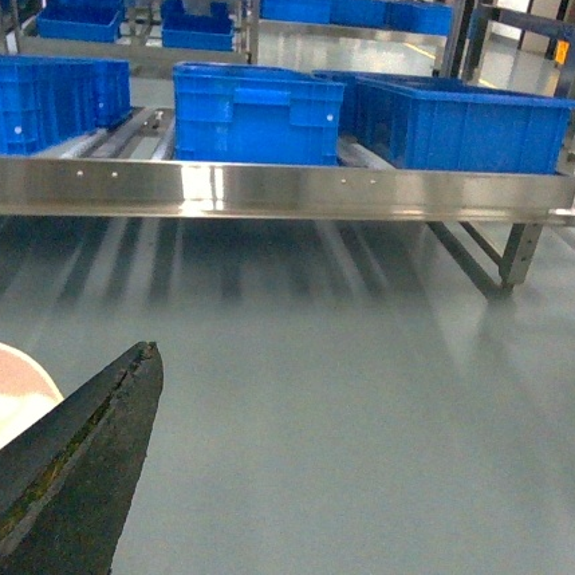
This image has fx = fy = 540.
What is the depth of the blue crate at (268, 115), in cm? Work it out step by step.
True size ≈ 30.5 cm
Edge pixels: (176, 110), (338, 119)
Size in pixels = √((338 − 176)² + (119 − 110)²) = 162 px
Distance = focal length × true size / size in pixels = 540 × 30.5 / 162 = 101.7 cm
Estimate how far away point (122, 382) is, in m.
0.09
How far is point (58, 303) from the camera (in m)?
1.16
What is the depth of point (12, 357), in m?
0.25
